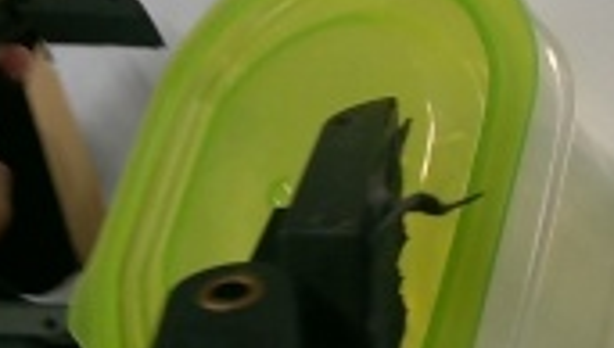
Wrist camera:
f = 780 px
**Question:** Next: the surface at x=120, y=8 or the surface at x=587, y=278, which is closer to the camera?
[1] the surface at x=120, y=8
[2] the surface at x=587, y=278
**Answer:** 2

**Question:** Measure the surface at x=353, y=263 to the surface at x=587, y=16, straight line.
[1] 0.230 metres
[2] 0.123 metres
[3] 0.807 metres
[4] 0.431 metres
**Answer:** 2

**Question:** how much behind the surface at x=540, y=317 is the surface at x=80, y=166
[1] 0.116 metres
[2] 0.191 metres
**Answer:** 2

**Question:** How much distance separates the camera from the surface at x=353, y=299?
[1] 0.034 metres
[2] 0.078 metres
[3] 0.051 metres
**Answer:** 2

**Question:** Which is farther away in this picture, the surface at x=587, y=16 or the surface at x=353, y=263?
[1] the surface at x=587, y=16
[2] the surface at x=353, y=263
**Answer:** 1

